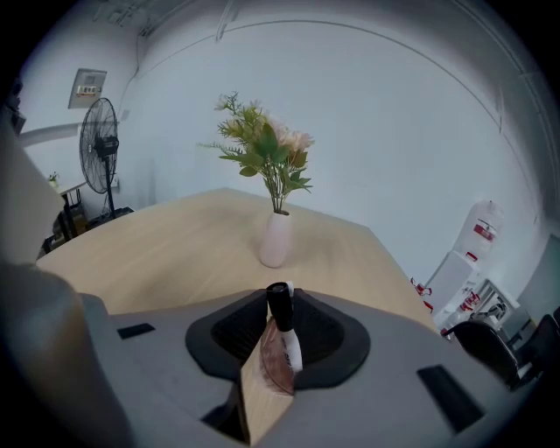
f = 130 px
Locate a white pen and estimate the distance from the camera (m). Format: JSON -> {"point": [282, 323], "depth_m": 0.103}
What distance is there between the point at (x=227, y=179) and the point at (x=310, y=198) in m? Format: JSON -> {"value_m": 0.601}
